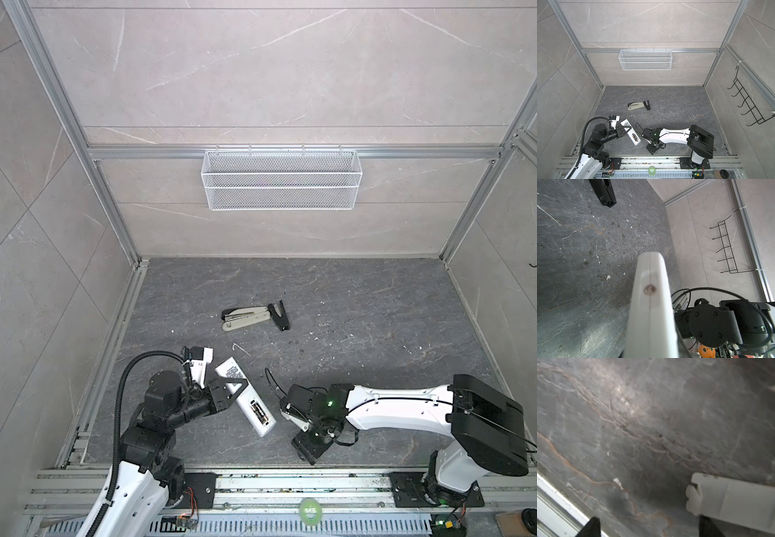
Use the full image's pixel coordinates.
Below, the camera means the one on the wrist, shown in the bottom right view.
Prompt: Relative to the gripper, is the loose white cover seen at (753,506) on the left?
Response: nope

